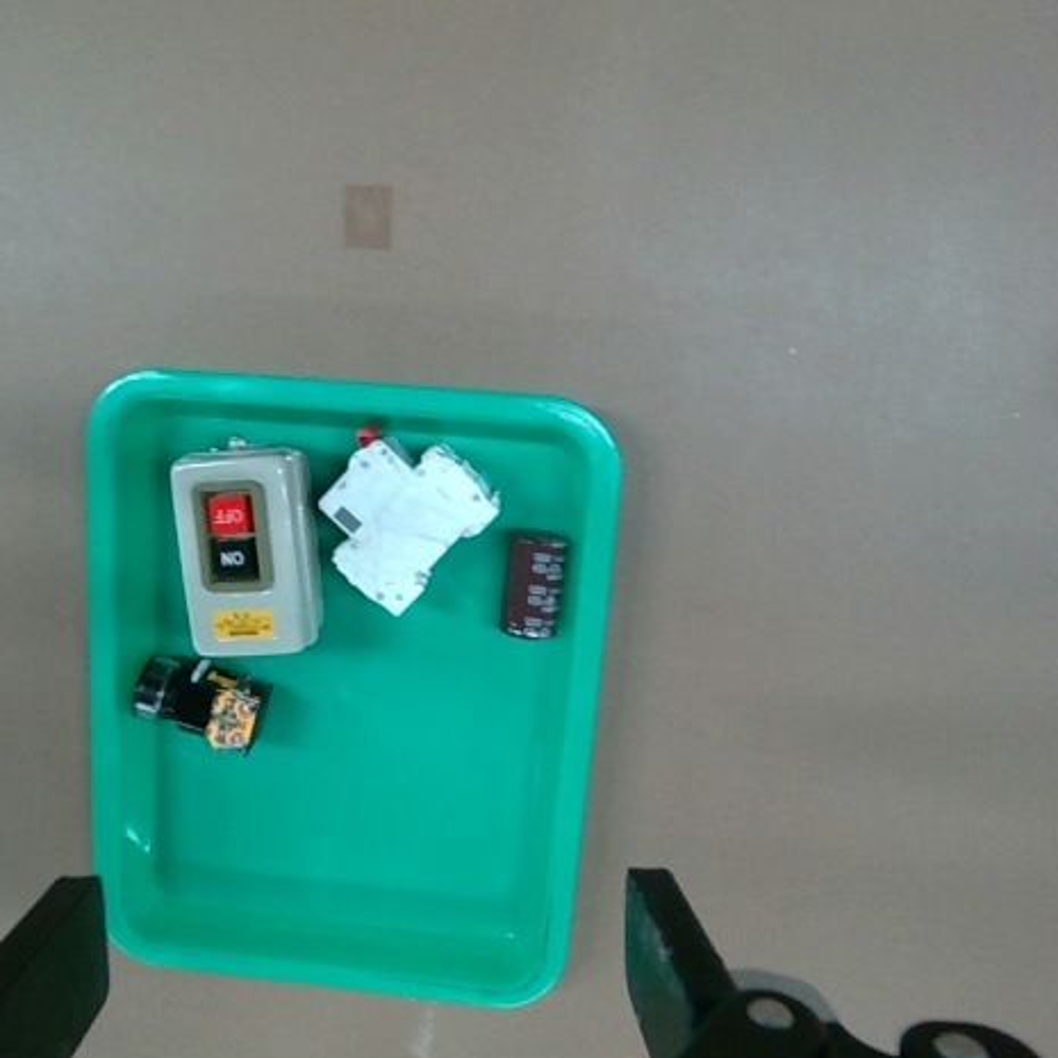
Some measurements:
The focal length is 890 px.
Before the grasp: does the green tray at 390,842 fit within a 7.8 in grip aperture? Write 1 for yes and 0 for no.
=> 0
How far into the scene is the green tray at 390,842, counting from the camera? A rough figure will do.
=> That's 50 cm.
